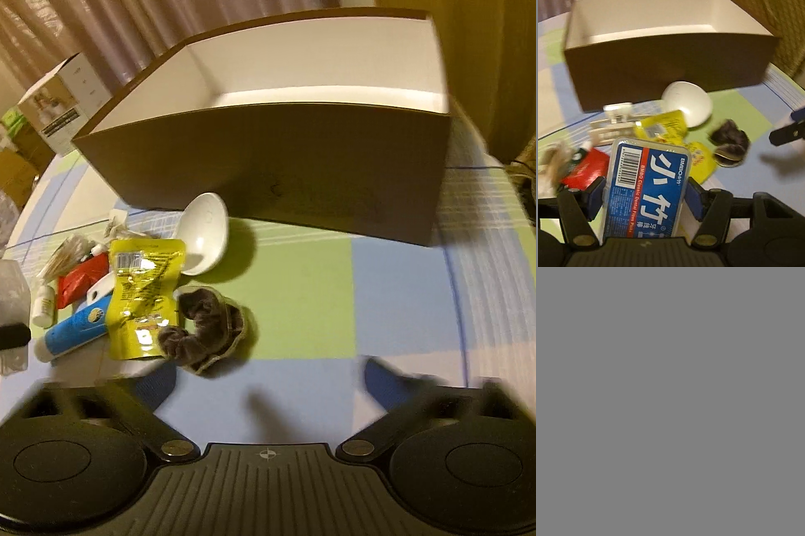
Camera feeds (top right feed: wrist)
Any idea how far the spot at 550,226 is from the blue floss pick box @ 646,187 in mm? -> 171 mm
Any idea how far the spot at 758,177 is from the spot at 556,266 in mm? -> 279 mm
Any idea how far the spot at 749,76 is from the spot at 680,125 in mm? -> 176 mm
